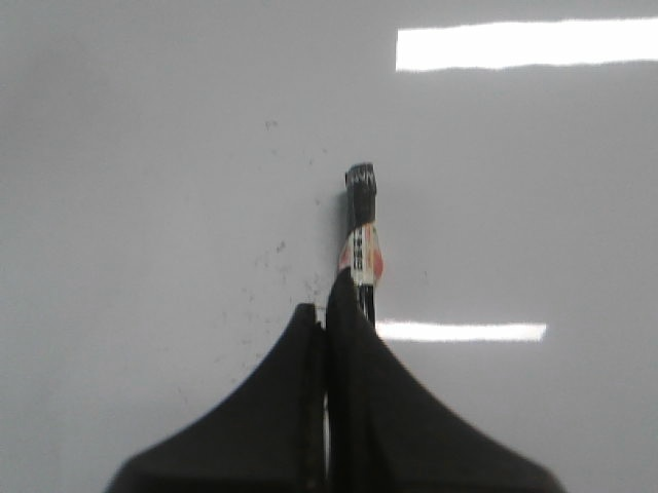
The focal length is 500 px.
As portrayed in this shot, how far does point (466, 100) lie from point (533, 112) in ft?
0.163

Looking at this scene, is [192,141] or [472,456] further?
[192,141]

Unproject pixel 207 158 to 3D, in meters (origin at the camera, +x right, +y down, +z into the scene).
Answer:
(-0.090, -0.048, 0.371)

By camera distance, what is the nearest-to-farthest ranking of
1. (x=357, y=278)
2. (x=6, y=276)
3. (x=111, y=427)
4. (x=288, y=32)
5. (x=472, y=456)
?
1. (x=472, y=456)
2. (x=357, y=278)
3. (x=111, y=427)
4. (x=6, y=276)
5. (x=288, y=32)

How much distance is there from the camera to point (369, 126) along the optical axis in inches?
14.81

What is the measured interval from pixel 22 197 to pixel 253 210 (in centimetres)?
16.7

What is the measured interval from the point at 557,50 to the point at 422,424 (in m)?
0.389

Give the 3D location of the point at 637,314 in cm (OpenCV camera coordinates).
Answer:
(20.5, 6.1, 33.9)

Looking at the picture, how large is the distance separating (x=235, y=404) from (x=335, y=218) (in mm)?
285

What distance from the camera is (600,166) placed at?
14.37 inches

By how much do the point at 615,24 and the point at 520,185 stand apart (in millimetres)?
153

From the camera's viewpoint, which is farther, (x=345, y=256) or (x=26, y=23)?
(x=26, y=23)

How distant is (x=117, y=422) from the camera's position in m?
0.326

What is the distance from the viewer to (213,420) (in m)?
0.071

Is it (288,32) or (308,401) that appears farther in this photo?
(288,32)

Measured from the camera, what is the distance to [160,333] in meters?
0.340

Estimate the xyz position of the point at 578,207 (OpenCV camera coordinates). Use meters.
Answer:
(0.175, -0.011, 0.358)

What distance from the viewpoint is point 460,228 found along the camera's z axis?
35.6 centimetres

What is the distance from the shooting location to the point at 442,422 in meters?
0.072

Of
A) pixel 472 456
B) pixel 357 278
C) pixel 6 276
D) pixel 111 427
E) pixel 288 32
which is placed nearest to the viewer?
pixel 472 456

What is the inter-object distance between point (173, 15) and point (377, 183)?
21.0 centimetres

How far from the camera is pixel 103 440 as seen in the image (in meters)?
0.323

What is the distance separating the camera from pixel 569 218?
1.169 ft
